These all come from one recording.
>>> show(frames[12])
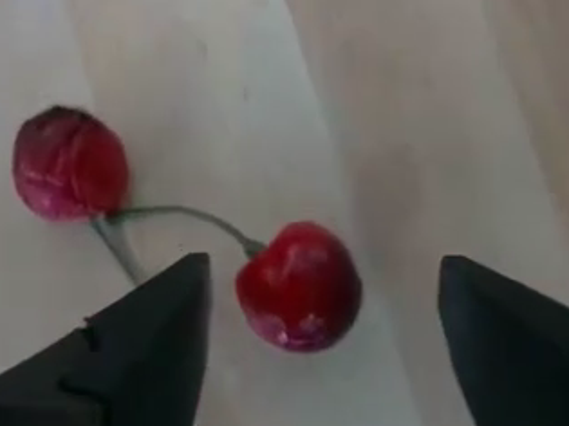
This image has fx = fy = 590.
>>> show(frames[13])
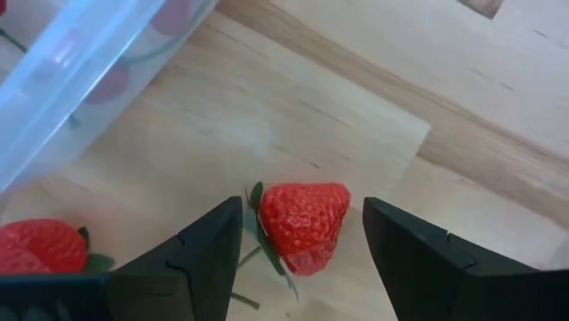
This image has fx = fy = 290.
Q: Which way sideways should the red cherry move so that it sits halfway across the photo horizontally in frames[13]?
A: right
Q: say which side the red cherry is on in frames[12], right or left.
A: left
